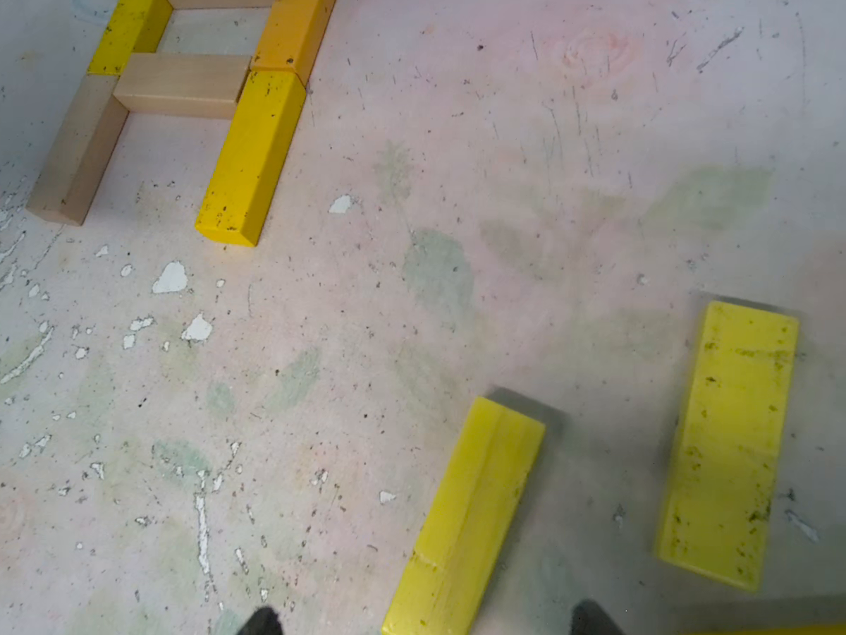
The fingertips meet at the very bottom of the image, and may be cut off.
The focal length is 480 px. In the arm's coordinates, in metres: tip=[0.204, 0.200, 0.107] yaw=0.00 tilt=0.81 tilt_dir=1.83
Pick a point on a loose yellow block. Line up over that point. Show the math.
Loose yellow block: at (462, 537)
Where the gripper would land: (474, 578)
Error right in the image: about -0.004 m
Error up in the image: about 0.013 m
Image right, in the arm's axes = (cos(yaw), sin(yaw)) = (cos(0.00), sin(0.00)) = (1.000, 0.000)
Image up, in the arm's axes = (-sin(yaw), cos(yaw)) = (0.000, 1.000)
Move = error right * image right + error up * image up = -0.004 * (1.000, 0.000) + 0.013 * (0.000, 1.000) = (-0.004, 0.013) m
Target = tip + move = (0.204, 0.200) + (-0.004, 0.013) = (0.200, 0.213) m
Distance to move = sqrt((-0.004)^2 + 0.013^2) = 0.014 m
Lined up before the move (within 0.02 m)? 0.014 < 0.02, so yes
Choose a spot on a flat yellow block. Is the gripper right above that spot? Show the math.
Flat yellow block: at (726, 442)
Where the gripper would land: (474, 578)
Error right in the image: about 0.088 m
Error up in the image: about 0.043 m
Image right, in the arm's axes = (cos(yaw), sin(yaw)) = (cos(0.00), sin(0.00)) = (1.000, 0.000)
Image up, in the arm's axes = (-sin(yaw), cos(yaw)) = (0.000, 1.000)
Move = error right * image right + error up * image up = 0.088 * (1.000, 0.000) + 0.043 * (0.000, 1.000) = (0.088, 0.043) m
Target = tip + move = (0.204, 0.200) + (0.088, 0.043) = (0.292, 0.243) m
Distance to move = sqrt(0.088^2 + 0.043^2) = 0.098 m
Lined up (within 0.02 m)? 0.098 >= 0.02, so no
